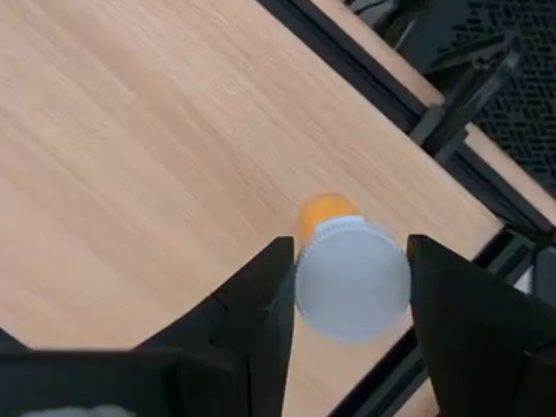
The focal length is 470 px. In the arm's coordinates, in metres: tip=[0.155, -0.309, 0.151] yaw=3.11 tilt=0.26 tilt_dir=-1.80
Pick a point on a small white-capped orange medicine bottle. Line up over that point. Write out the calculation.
Small white-capped orange medicine bottle: at (343, 277)
Where the gripper would land: (348, 253)
Error right in the image ≈ -0.002 m
Error up in the image ≈ -0.003 m
Image right, in the arm's axes = (cos(yaw), sin(yaw)) = (cos(3.11), sin(3.11)) = (-1.000, 0.032)
Image up, in the arm's axes = (-sin(yaw), cos(yaw)) = (-0.032, -1.000)
Move = error right · image right + error up · image up = -0.002 · (-1.000, 0.032) + (-0.003) · (-0.032, -1.000) = (0.002, 0.003) m
New position = tip + move = (0.155, -0.309) + (0.002, 0.003) = (0.157, -0.306) m
Distance to move = √(0.002² + 0.003²) = 0.004 m
Lined up already (within 0.02 m)? 0.004 < 0.02, so yes
